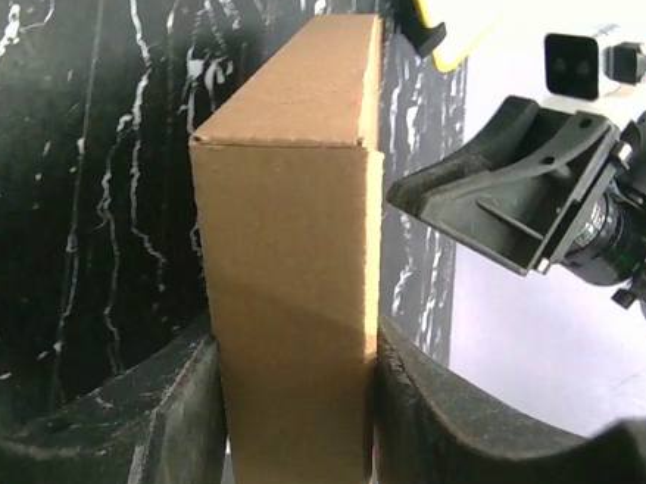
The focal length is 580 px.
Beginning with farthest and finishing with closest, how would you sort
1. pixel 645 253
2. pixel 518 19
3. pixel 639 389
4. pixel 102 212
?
pixel 518 19 → pixel 639 389 → pixel 645 253 → pixel 102 212

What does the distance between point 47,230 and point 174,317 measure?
65 mm

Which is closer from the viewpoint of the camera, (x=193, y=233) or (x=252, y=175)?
(x=252, y=175)

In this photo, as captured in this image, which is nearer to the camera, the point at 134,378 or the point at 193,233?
the point at 134,378

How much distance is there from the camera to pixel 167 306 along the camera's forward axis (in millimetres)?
207

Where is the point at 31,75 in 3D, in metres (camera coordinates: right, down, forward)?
(-0.078, -0.044, 0.151)

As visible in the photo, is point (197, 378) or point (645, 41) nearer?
point (197, 378)

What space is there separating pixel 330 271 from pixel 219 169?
0.086ft

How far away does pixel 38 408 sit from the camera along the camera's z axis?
0.156m

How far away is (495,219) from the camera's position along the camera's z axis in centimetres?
32.1

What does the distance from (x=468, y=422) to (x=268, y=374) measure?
4.9cm

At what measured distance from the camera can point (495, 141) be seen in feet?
1.179

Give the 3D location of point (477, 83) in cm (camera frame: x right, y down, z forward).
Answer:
(20.7, -21.3, 78.1)

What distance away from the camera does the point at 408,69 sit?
48.4cm

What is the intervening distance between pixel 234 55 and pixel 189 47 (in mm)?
32

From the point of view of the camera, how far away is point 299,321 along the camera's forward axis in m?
0.109

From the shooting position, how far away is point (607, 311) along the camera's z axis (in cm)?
68.7

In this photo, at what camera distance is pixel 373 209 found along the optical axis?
0.350 feet

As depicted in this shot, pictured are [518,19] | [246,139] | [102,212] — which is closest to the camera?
[246,139]

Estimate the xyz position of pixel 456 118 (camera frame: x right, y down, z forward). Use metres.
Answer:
(0.156, -0.144, 0.681)

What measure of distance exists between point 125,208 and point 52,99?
4.2cm

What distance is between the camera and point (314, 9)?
0.312m
